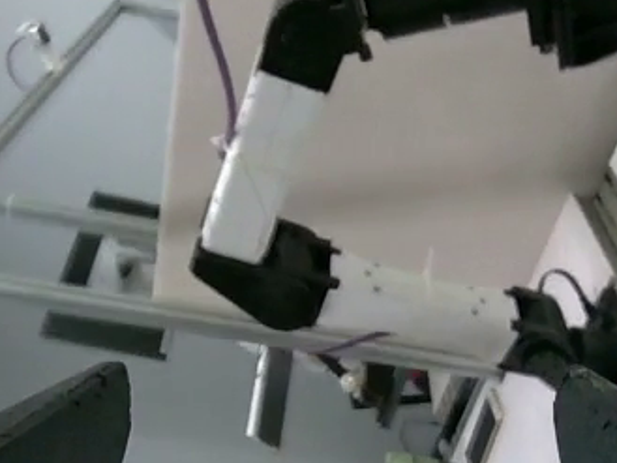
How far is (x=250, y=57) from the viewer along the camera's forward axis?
869 millimetres

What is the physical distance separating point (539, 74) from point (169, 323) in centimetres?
55.1

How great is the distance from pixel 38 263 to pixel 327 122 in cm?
239.5

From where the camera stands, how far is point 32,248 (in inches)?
118.97

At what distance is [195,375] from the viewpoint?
10.213 feet

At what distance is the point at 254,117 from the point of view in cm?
57.5

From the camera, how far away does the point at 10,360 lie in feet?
10.794

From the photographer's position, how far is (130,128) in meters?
2.689

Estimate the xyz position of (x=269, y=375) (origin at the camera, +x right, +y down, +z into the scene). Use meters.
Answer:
(-0.050, 0.187, 0.948)

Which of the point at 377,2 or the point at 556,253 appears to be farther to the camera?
the point at 556,253

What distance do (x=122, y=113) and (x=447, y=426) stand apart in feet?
5.743

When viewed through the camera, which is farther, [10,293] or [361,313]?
[10,293]

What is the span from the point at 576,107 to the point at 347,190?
12.35 inches

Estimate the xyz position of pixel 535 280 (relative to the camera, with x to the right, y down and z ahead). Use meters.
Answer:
(0.334, 0.071, 1.058)

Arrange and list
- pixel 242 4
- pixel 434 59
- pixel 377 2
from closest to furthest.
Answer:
pixel 377 2 < pixel 242 4 < pixel 434 59

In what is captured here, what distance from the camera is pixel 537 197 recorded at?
990mm

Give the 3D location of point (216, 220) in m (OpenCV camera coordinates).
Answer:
(-0.075, -0.009, 0.624)

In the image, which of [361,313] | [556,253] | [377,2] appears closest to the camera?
[377,2]

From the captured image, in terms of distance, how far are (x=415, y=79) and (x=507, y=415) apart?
1.762 ft

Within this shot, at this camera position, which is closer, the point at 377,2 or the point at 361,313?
the point at 377,2

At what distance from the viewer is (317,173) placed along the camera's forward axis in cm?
98.9

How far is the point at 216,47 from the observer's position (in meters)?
0.790

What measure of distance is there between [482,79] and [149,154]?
198.8 centimetres
